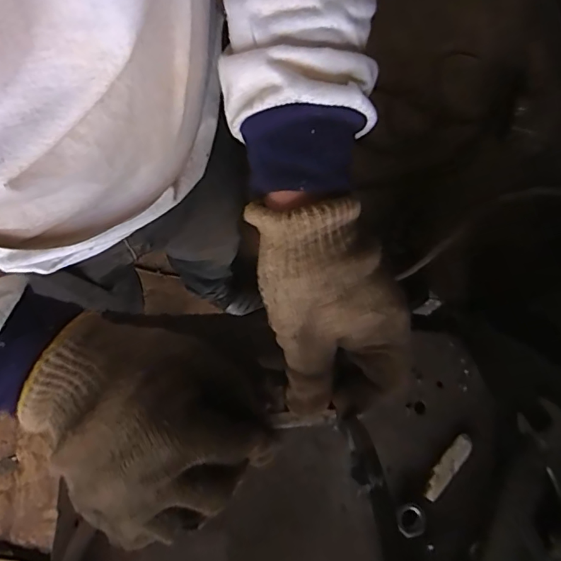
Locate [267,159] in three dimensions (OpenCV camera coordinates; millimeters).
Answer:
(-7, -69, 268)

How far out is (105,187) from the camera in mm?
271

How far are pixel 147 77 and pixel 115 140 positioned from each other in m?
0.038

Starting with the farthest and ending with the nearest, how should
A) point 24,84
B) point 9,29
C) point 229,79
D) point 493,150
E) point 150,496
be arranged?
point 493,150, point 229,79, point 150,496, point 24,84, point 9,29

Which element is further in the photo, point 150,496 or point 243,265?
point 243,265

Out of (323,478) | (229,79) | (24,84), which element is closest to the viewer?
(24,84)

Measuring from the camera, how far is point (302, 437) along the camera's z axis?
0.306 metres

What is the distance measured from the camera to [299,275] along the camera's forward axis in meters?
0.249

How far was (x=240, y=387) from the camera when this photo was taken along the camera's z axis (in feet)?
0.945

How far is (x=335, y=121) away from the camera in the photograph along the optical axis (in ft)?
0.833

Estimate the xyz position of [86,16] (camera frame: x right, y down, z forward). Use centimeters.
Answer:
(-7.8, -10.6, 18.8)

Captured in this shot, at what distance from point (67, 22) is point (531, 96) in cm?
131.3

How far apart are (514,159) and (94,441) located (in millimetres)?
1259

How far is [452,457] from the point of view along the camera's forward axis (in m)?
0.303

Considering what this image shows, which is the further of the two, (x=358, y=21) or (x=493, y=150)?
(x=493, y=150)

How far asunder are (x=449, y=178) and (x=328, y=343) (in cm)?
125.4

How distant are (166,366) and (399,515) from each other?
175mm

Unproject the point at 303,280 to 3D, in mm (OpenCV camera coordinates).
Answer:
(12, 0, 249)

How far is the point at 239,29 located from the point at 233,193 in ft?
0.983

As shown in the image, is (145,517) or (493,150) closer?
(145,517)

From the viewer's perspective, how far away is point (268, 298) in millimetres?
262

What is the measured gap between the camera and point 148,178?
0.302m

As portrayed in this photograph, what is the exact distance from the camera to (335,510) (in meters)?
0.303
